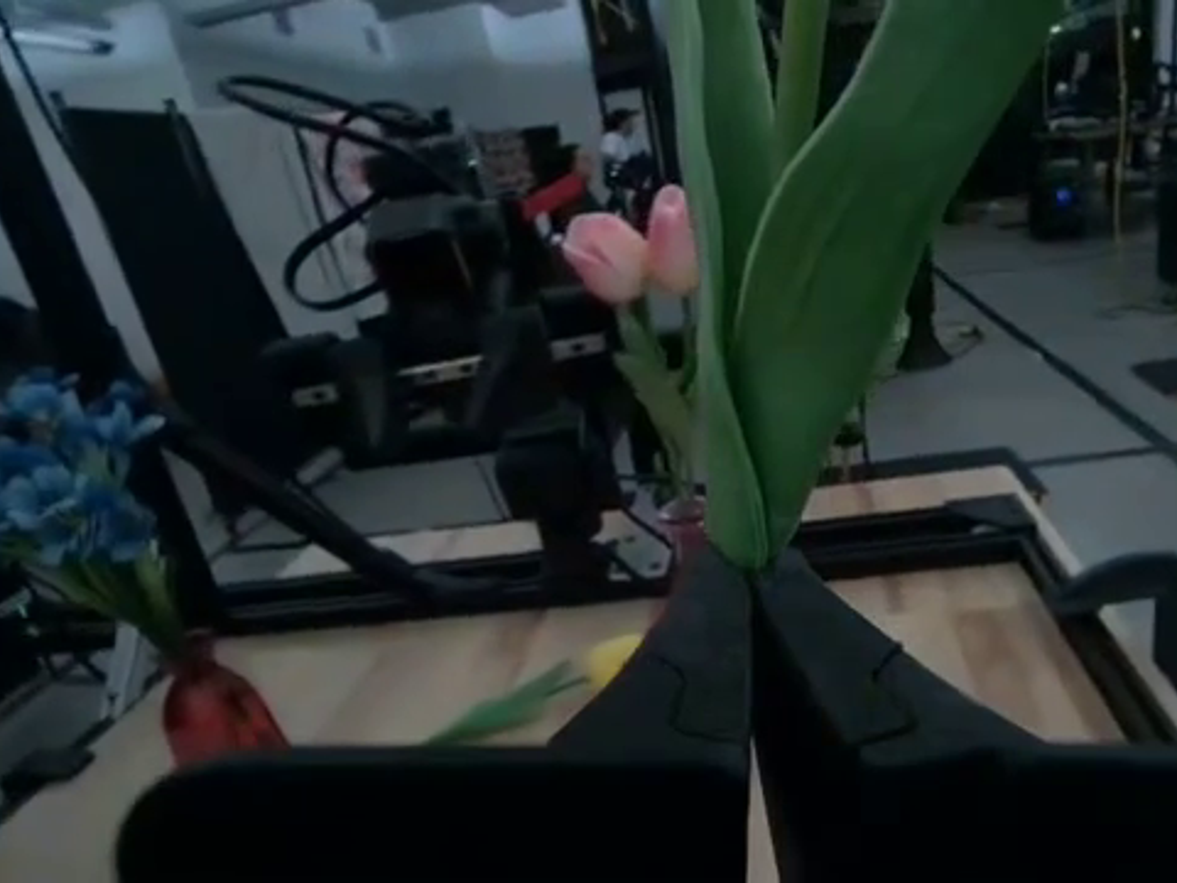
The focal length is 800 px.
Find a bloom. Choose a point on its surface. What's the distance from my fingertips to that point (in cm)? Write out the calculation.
Where the fingertips would meet: at (749, 581), depth ~ 10.9 cm
Bloom: at (601, 246), depth ~ 37.2 cm
Ahead = object depth - fingertip depth = 37.2 - 10.9 = 26.3 cm
Right of the fingertips ~ -4.3 cm
Down from the fingertips ~ -11.1 cm
Total distance = sqrt(ahead**2 + right**2 + down**2) = sqrt(26.3**2 + (-4.3)**2 + (-11.1)**2) = 28.9 cm
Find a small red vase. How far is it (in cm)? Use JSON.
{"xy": [219, 722], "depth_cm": 50.5}
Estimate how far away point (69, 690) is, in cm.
69.5
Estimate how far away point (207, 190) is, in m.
3.42
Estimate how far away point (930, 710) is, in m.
0.06
